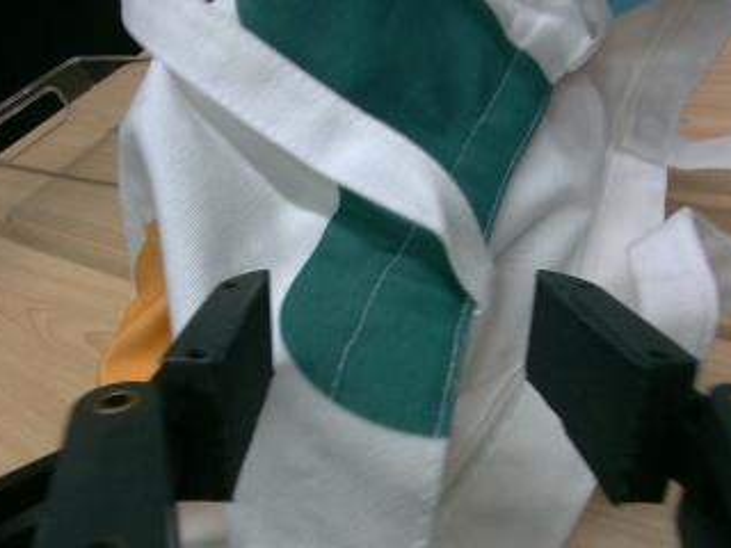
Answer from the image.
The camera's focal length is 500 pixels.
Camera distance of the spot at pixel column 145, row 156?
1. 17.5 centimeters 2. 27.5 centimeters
1
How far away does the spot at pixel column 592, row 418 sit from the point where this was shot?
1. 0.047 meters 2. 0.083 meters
2
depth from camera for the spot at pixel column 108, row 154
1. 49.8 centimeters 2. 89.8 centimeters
1
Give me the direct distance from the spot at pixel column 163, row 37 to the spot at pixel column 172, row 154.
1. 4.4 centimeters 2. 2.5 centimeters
1
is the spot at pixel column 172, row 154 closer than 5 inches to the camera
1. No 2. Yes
1
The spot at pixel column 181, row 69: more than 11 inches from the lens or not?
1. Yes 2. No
2
